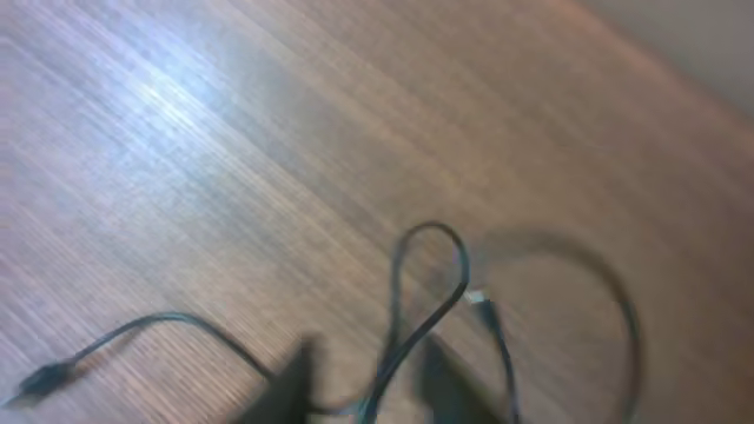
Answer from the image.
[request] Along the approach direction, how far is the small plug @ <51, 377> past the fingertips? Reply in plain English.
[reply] Measured along the approach axis, the fingertips are short of the small plug @ <51, 377> by 75 millimetres.
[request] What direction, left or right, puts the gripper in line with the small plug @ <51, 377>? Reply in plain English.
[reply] For alignment with the small plug @ <51, 377>, the direction of travel is left.
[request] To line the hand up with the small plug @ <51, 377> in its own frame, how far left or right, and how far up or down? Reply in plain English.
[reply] To line the gripper up with the small plug @ <51, 377> in its own frame, it should move 174 millimetres to the left and 95 millimetres down.
